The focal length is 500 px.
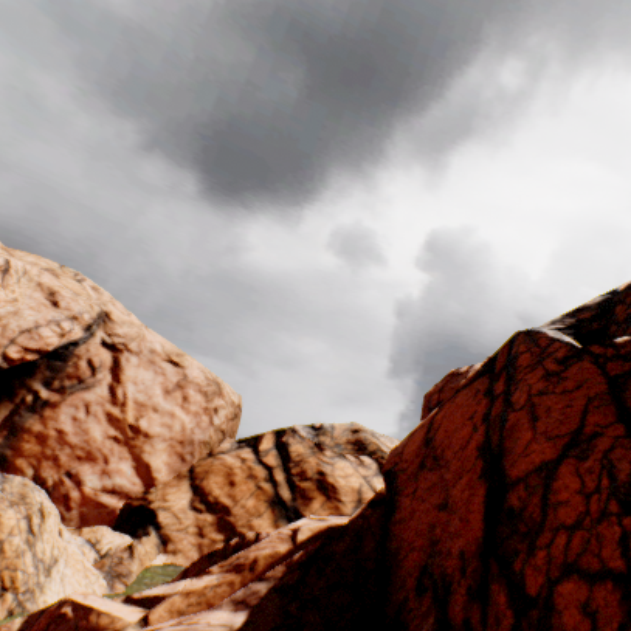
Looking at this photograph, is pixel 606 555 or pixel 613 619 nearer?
pixel 613 619

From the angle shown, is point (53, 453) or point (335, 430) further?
point (335, 430)

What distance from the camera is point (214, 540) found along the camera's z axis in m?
34.3

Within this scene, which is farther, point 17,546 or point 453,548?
point 17,546

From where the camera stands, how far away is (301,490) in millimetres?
37379

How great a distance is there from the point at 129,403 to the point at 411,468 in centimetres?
2979

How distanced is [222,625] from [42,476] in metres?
28.3

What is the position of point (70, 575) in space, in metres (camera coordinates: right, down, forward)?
(-12.35, 12.99, 25.75)

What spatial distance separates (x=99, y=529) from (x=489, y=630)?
27639mm

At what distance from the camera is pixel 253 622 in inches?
463

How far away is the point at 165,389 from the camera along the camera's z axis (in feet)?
136

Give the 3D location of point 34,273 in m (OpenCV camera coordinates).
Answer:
(-21.64, -3.27, 37.39)

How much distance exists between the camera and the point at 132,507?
35.9 meters

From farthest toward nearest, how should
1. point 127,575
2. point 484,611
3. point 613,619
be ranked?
point 127,575 > point 484,611 > point 613,619

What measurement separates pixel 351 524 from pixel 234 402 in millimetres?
33408

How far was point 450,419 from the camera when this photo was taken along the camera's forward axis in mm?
14534

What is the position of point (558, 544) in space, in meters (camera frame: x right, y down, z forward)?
(4.04, 3.79, 8.76)

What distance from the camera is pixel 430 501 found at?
13.3 metres

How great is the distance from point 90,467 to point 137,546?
7.57 metres

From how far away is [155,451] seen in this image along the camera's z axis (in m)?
38.9

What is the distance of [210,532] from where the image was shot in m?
34.8

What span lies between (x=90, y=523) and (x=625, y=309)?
3532 centimetres

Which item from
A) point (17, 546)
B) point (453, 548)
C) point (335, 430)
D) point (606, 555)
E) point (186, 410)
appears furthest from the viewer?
point (335, 430)
